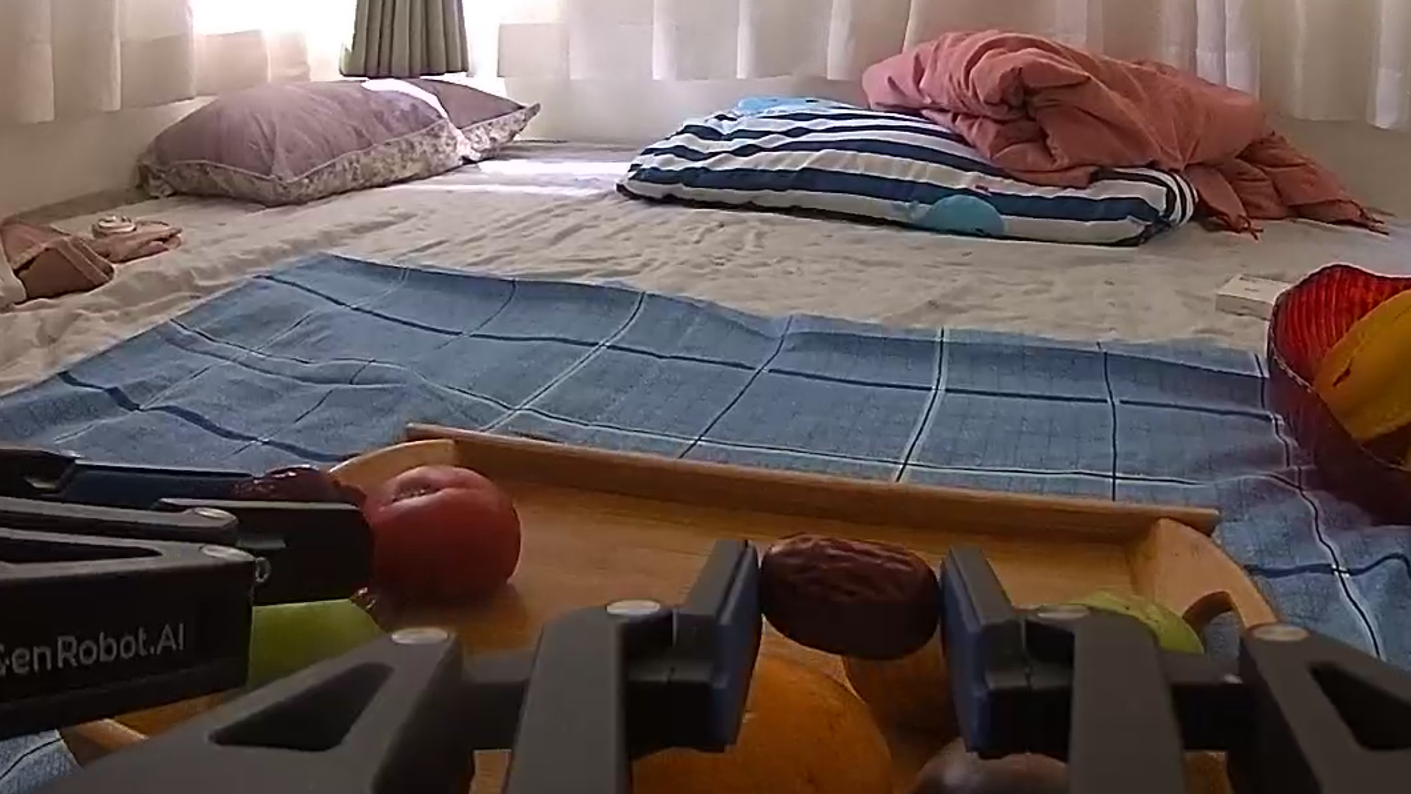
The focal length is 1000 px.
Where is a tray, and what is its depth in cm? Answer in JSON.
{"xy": [607, 522], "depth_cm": 41.5}
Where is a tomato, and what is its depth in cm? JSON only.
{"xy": [445, 522], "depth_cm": 33.1}
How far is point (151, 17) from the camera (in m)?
1.174
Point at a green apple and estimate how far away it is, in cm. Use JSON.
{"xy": [289, 637], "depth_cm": 22.1}
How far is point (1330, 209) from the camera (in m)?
1.409
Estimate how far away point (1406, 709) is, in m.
0.070
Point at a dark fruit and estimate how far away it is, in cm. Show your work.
Pixel: (836, 594)
Endpoints: (840, 654), (855, 540)
Size in the image = √((855 - 840)² + (654 - 540)²) = 115 px
Physical size ≈ 1.5 cm
Distance from the camera = focal length · physical size / size in the image = 1000 · 1.5 / 115 = 13.0 cm
